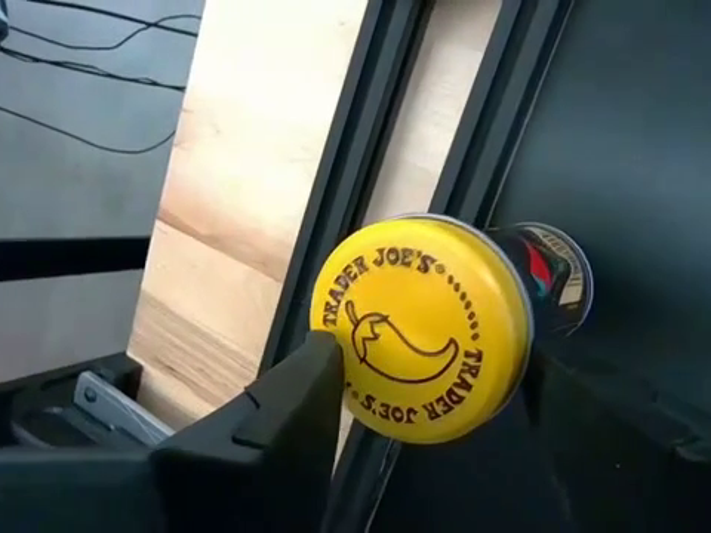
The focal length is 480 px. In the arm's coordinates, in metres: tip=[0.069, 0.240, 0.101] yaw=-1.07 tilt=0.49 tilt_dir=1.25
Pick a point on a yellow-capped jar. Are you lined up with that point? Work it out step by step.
Yellow-capped jar: pixel (424, 329)
Where the gripper would land: (430, 355)
Error right in the image ~ 0.003 m
Error up in the image ~ 0.008 m
Image right, in the arm's axes = (cos(yaw), sin(yaw)) = (cos(-1.07), sin(-1.07)) = (0.480, -0.877)
Image up, in the arm's axes = (-sin(yaw), cos(yaw)) = (0.877, 0.480)
Move = error right * image right + error up * image up = 0.003 * (0.480, -0.877) + 0.008 * (0.877, 0.480) = (0.008, 0.001) m
Goal = tip + move = (0.069, 0.240) + (0.008, 0.001) = (0.077, 0.241) m
Length of the move = sqrt(0.008**2 + 0.001**2) = 0.008 m
Lined up (within 0.02 m)? 0.008 < 0.02, so yes
